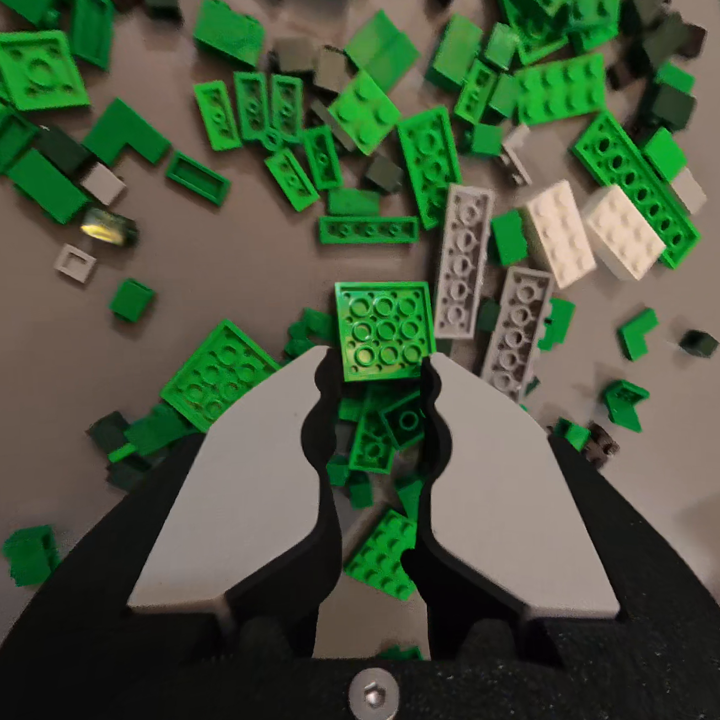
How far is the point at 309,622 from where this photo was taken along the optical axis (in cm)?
17.2

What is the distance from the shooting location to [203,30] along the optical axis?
12.2 centimetres

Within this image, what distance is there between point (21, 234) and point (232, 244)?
5.5 cm

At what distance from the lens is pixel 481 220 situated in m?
0.148

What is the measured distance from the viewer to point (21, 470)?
141 mm

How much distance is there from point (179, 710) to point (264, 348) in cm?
11.1

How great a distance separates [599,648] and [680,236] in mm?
168

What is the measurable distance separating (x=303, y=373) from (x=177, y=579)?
58 mm

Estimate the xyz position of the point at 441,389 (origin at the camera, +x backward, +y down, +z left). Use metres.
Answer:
(-0.107, 0.008, -0.020)

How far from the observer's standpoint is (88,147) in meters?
0.126

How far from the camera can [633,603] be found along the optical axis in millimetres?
59

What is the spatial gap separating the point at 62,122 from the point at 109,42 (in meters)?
0.024

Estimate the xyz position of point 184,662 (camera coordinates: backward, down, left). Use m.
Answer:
(-0.054, 0.039, 0.022)

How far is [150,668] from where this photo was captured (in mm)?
53

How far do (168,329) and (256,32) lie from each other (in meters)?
0.085

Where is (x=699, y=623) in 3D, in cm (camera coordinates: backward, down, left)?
(-5.6, 3.6, -4.6)

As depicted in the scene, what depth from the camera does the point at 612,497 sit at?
0.076m

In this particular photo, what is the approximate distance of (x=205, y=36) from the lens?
12.3cm
